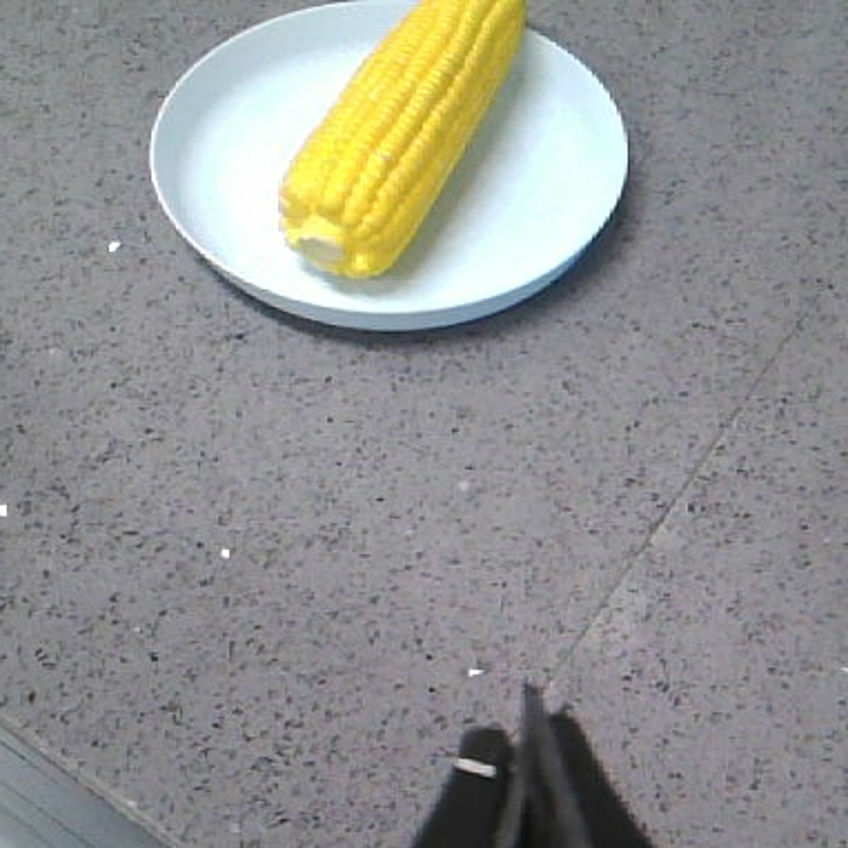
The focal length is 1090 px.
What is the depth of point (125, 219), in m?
0.43
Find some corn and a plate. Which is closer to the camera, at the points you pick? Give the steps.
Corn: at (363, 183), depth ≈ 37.9 cm
Plate: at (537, 188), depth ≈ 44.5 cm
Comparison: 37.9 < 44.5
Closer to the camera: corn
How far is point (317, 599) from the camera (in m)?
0.34
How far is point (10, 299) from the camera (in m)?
0.40
